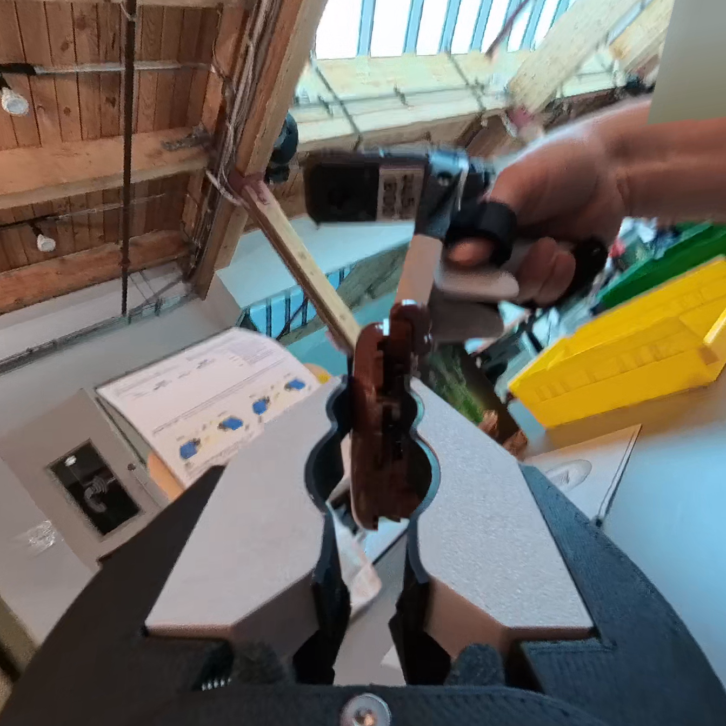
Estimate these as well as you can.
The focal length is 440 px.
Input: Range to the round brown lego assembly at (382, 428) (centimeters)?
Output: roughly 12.8 centimeters
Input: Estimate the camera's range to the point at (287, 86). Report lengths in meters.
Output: roughly 3.157 meters
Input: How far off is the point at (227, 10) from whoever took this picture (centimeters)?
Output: roughly 309.4 centimeters
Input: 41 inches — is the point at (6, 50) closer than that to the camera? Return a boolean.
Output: false
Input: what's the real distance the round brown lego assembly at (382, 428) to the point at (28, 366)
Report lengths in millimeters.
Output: roughly 5130 millimeters
